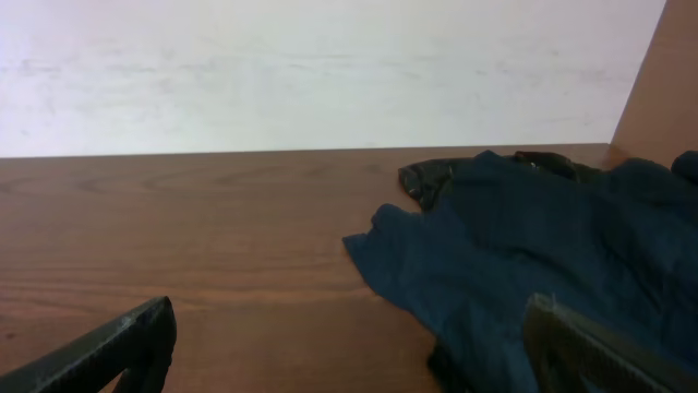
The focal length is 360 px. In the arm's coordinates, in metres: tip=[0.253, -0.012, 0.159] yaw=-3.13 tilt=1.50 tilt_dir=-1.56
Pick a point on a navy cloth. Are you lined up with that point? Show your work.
Navy cloth: pixel (527, 233)
Spot straight below the gripper: below the image
Gap right in the image ≈ 0.173 m
Gap up in the image ≈ 0.216 m
Image right, in the arm's axes = (cos(yaw), sin(yaw)) = (cos(-3.13), sin(-3.13)) = (-1.000, -0.012)
Image up, in the arm's axes = (-sin(yaw), cos(yaw)) = (0.012, -1.000)
Move = gap right · image right + gap up · image up = 0.173 · (-1.000, -0.012) + 0.216 · (0.012, -1.000) = (-0.170, -0.218) m
New position = tip + move = (0.253, -0.012) + (-0.170, -0.218) = (0.083, -0.230) m
Distance to move = √((-0.170)² + (-0.218)²) = 0.276 m
Lined up (within 0.02 m)? 0.276 ≥ 0.02, so no
